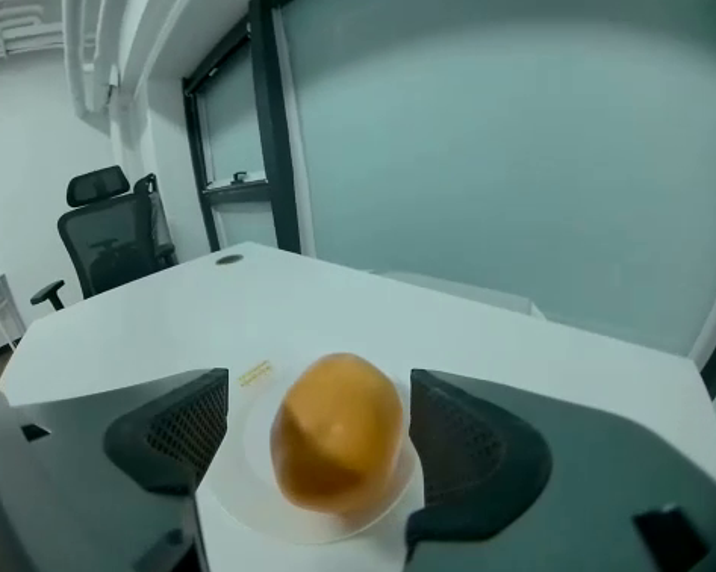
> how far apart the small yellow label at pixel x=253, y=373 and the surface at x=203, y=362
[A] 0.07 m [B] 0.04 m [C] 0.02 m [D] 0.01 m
A
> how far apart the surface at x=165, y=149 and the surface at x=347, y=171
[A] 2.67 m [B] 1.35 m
B
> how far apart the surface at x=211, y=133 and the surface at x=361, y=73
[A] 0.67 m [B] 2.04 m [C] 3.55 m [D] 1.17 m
D
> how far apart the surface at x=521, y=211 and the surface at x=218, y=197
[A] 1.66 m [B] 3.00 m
A
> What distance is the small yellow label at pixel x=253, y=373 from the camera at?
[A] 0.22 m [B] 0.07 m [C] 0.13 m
A
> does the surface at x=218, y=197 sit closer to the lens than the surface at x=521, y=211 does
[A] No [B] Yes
A
